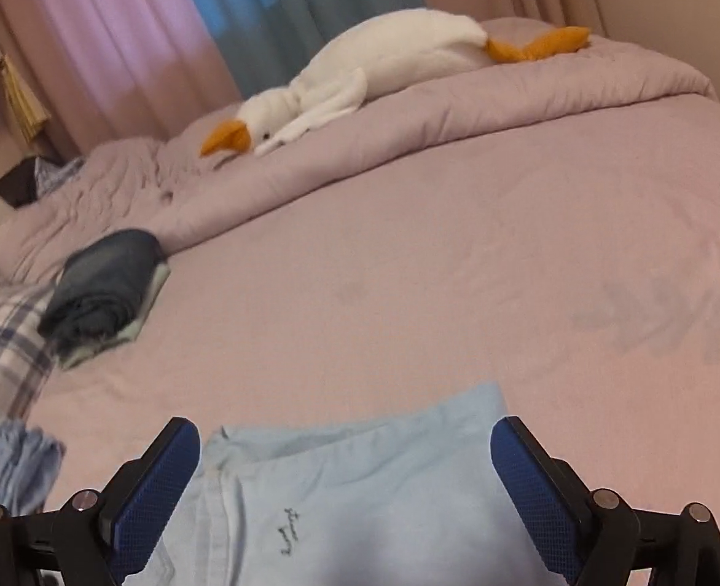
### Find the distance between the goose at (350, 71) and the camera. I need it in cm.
approx. 68.9 cm

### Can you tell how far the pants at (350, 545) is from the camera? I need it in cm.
approx. 20.5 cm

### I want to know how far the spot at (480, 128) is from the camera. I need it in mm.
approx. 567 mm

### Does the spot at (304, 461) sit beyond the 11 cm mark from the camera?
yes

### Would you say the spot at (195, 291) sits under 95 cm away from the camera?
yes

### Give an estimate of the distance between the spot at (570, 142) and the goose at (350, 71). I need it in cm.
approx. 45.6 cm

